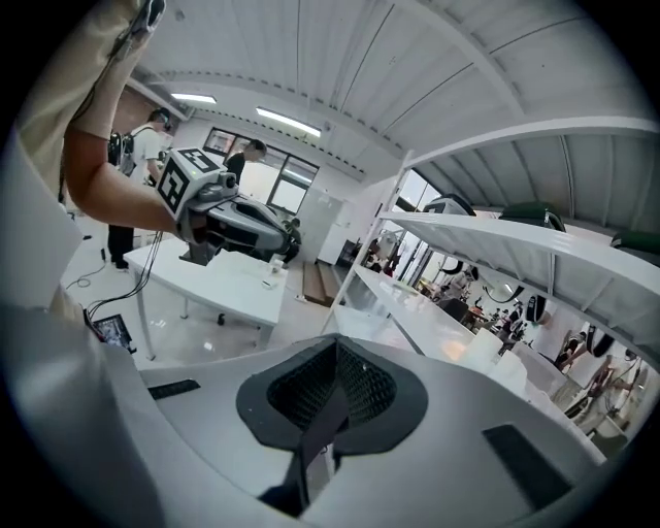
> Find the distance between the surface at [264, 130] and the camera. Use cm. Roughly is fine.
About 327 centimeters
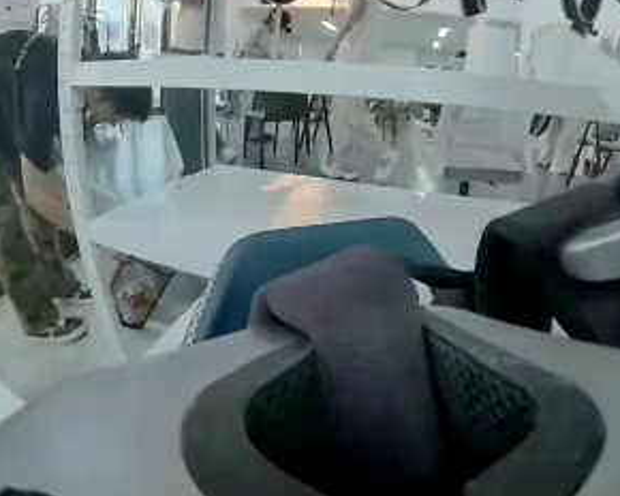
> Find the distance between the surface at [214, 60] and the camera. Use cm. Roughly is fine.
About 47 centimeters
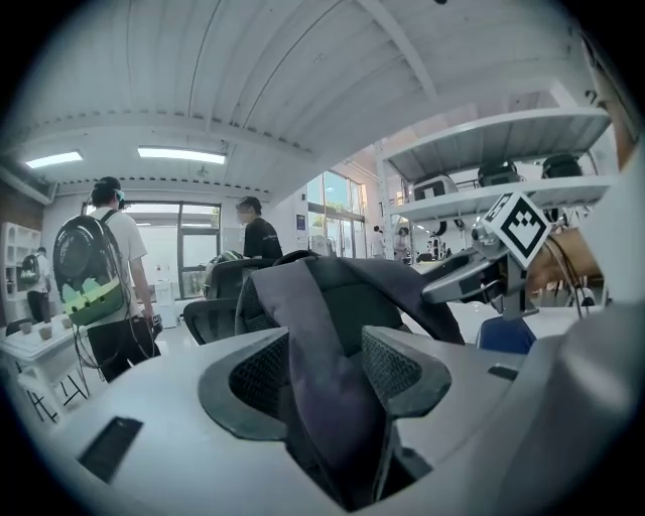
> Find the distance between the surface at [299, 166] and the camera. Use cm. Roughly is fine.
About 271 centimeters
